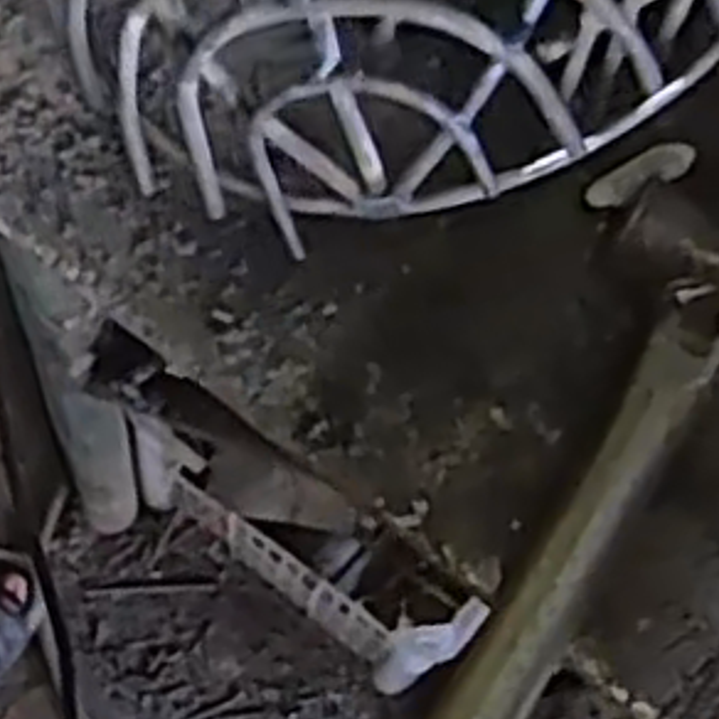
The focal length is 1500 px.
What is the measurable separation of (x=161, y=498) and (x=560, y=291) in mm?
883

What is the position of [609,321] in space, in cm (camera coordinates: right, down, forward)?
(7.5, -1.1, 45.8)

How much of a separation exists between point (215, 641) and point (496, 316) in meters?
0.88

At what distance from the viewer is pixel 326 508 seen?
115.5 centimetres

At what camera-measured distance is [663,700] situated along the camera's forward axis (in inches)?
16.81

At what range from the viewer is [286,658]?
1283 millimetres

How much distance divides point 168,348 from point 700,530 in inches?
6.44

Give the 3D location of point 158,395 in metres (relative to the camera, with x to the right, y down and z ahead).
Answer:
(-0.107, 0.019, 0.801)

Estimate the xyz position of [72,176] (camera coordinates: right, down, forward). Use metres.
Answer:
(-0.085, -0.054, 0.449)

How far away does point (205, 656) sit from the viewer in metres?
1.28

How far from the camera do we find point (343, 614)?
3.752 feet

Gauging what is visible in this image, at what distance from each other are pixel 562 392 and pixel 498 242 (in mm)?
53

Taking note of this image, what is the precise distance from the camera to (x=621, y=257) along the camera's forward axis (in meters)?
0.44

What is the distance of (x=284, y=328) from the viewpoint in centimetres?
44.2

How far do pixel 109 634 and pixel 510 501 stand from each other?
897 millimetres

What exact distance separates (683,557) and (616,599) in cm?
2.4

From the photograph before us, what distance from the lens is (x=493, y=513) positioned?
437mm

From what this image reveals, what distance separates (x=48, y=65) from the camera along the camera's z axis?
1.509 ft
